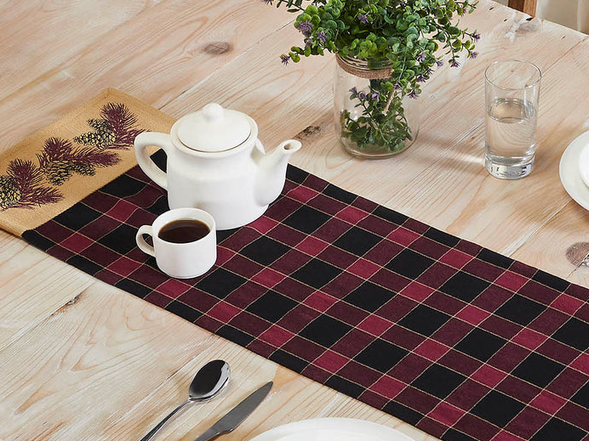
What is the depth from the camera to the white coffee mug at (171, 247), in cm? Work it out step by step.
Edge pixels: (136, 242), (216, 242)
True size across the view ≈ 8.8 cm
Size in the image = 216 − 136 = 80 px
Focal length ≈ 1370 px
Depth = focal length × true size / size in the image = 1370 × 8.8 / 80 = 150.7 cm
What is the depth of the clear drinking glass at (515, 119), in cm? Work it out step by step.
Edge pixels: (512, 60), (512, 179)
True size across the view ≈ 14.2 cm
Size in the image = 179 − 60 = 119 px
Depth = focal length × true size / size in the image = 1370 × 14.2 / 119 = 163.5 cm
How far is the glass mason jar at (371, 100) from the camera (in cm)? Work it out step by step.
Edge pixels: (361, 61), (361, 157)
True size across the view ≈ 11.6 cm
Size in the image = 157 − 61 = 96 px
Depth = focal length × true size / size in the image = 1370 × 11.6 / 96 = 165.5 cm
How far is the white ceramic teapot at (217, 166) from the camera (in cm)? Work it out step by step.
Edge pixels: (138, 133), (280, 194)
True size across the view ≈ 17.3 cm
Size in the image = √((280 − 138)² + (194 − 133)²) = 155 px
Depth = focal length × true size / size in the image = 1370 × 17.3 / 155 = 152.9 cm
